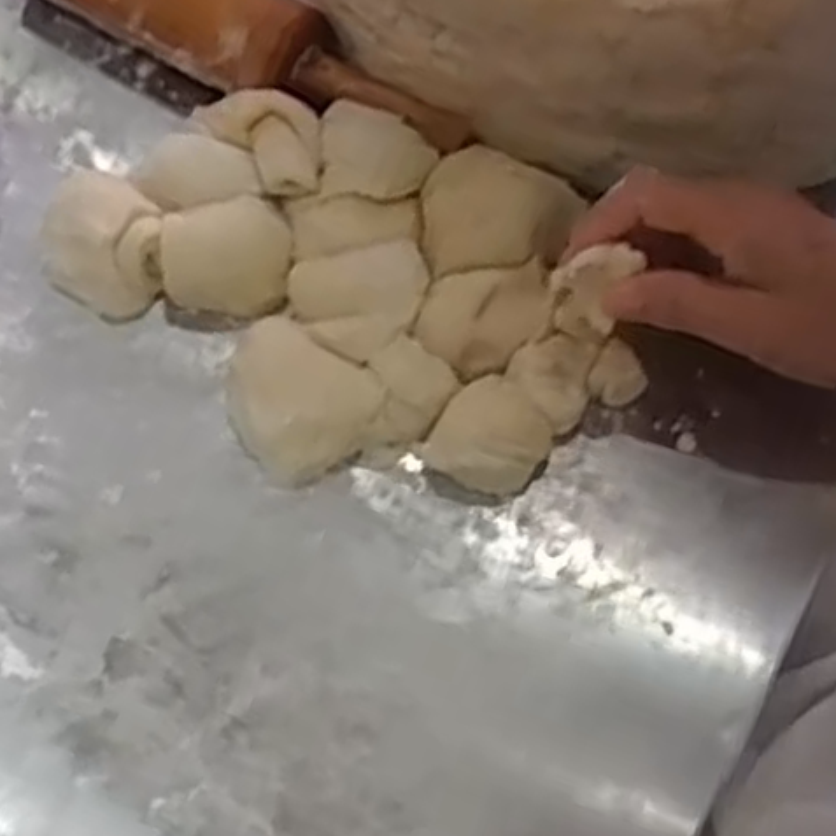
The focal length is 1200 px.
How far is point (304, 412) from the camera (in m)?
0.485
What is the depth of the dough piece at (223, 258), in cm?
52.9
